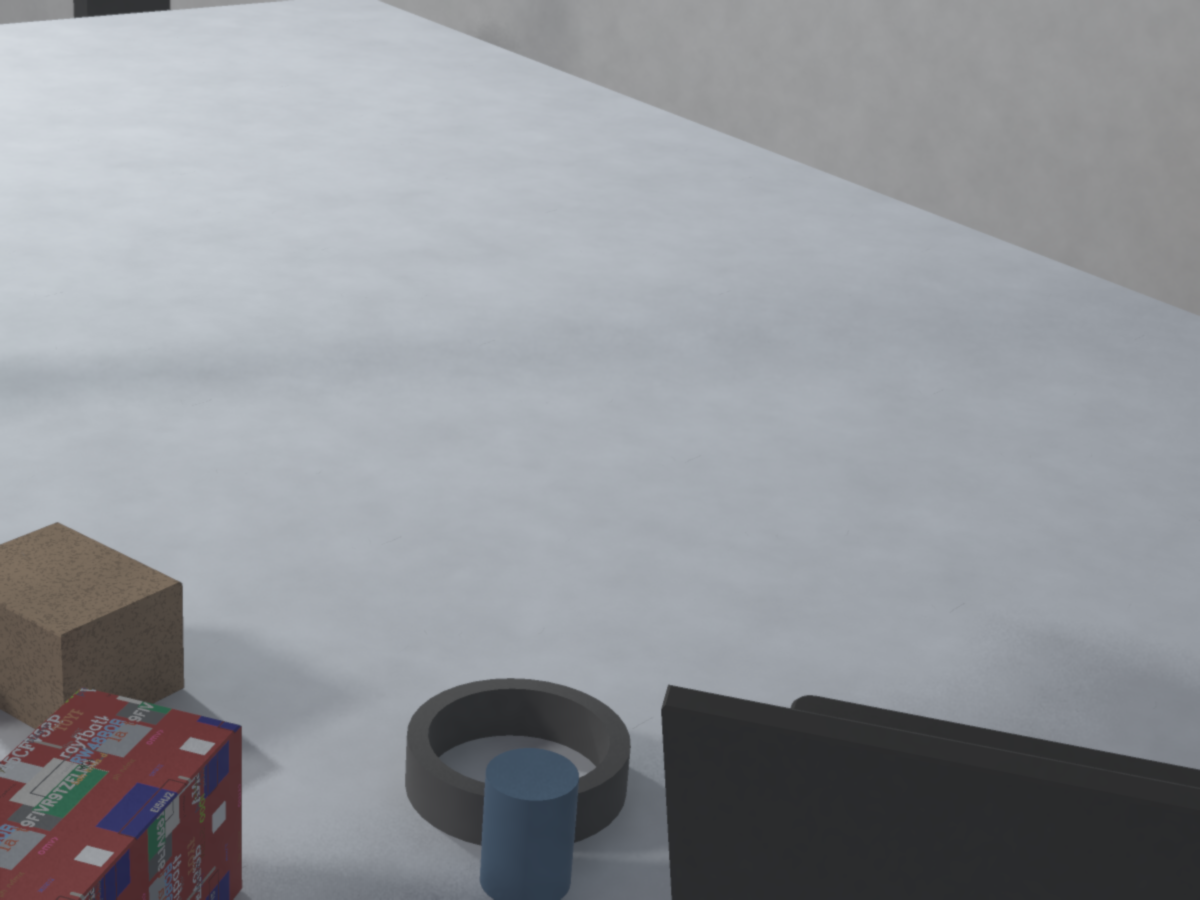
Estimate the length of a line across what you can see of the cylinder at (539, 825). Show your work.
Actual size ~ 3.5 cm
Opposite edges: (483, 822), (574, 827)
Size in pixels = sqrt((574 - 483)**2 + (827 - 822)**2) = 91 px
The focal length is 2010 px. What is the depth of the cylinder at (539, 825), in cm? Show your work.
Distance = focal length * actual size / size in pixels = 2010 * 3.5 / 91 = 77.3 cm
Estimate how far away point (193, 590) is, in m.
0.982
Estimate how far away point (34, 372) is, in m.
1.213
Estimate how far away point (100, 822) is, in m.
0.678
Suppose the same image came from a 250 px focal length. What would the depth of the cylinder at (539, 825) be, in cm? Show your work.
Distance = focal length * actual size / size in pixels = 250 * 3.5 / 91 = 9.6 cm
